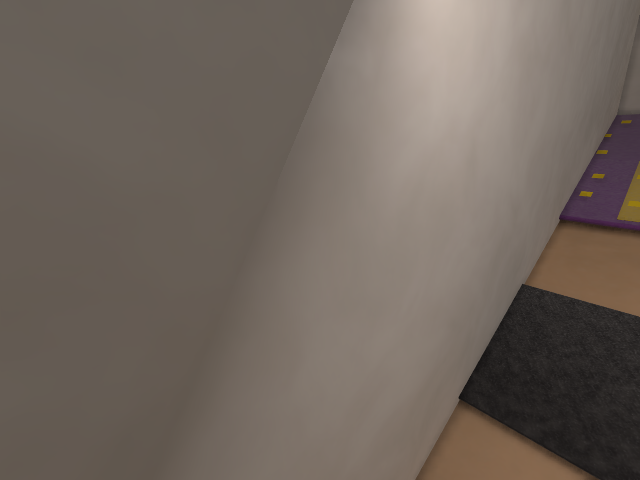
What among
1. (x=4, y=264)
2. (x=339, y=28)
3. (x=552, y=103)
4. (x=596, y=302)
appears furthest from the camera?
(x=596, y=302)

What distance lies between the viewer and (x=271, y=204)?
427 mm

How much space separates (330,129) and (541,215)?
159.2 cm

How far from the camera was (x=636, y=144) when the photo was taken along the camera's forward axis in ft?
7.687

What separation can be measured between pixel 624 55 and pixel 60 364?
3.581 m

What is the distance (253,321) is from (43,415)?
9.17 inches

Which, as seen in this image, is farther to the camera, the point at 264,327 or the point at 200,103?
the point at 264,327

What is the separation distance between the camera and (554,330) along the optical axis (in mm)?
1396

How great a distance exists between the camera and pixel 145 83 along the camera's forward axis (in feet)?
0.972

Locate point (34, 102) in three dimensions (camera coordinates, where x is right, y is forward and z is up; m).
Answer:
(-0.227, 0.248, 0.109)

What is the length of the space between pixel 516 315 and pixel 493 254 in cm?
53.8

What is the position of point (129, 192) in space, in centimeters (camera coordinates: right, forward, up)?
(-18.8, 30.7, 4.7)

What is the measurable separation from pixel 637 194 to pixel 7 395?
278.3 cm

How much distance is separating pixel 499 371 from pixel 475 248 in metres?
0.653

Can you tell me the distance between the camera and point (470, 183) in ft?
2.890

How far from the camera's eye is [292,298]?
19.50 inches

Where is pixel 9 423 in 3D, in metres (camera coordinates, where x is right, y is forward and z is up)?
(-0.282, 0.282, -0.166)

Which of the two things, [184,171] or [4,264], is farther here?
[184,171]

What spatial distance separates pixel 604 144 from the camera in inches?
97.12

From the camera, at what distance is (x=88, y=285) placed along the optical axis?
0.301 m

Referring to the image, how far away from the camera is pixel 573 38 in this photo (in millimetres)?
1278

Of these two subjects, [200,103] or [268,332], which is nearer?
[200,103]

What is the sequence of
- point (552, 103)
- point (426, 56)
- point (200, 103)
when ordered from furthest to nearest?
point (552, 103)
point (426, 56)
point (200, 103)
